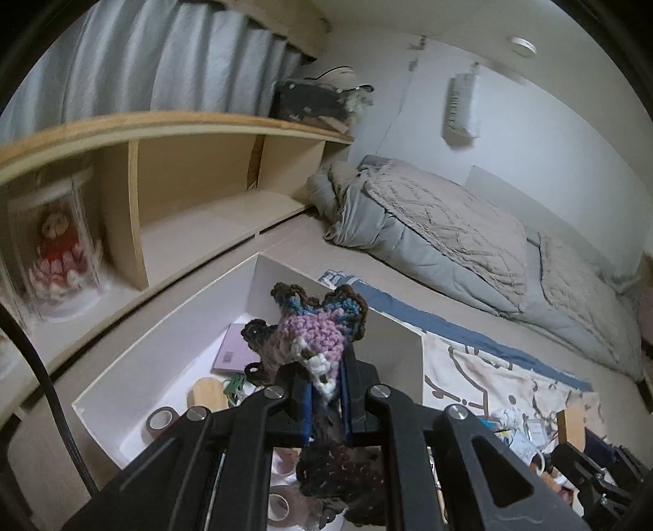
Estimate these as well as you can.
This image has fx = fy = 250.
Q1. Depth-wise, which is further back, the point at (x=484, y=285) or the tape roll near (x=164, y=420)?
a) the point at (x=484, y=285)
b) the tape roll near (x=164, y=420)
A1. a) the point at (x=484, y=285)

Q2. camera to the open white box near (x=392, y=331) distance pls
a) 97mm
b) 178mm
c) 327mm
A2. c) 327mm

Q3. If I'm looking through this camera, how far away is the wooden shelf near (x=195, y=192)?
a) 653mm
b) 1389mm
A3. a) 653mm

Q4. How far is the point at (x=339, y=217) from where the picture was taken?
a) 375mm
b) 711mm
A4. b) 711mm

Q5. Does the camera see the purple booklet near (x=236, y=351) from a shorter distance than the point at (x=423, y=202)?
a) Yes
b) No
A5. a) Yes

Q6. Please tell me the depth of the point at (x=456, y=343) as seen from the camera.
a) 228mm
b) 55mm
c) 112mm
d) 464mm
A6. d) 464mm

